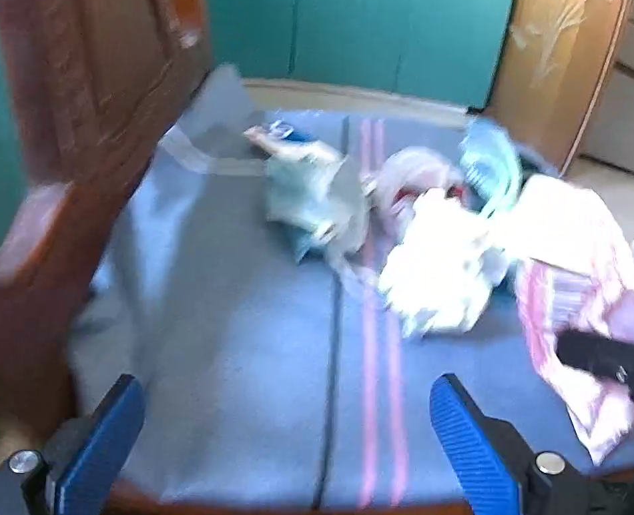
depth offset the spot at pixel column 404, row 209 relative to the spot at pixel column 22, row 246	137 millimetres.
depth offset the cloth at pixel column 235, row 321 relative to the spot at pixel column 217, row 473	70 millimetres.
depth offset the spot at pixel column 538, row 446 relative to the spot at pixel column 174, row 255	-81 millimetres.
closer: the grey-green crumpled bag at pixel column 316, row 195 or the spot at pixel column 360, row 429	The spot at pixel column 360, row 429.
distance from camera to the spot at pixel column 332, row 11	1327 millimetres.
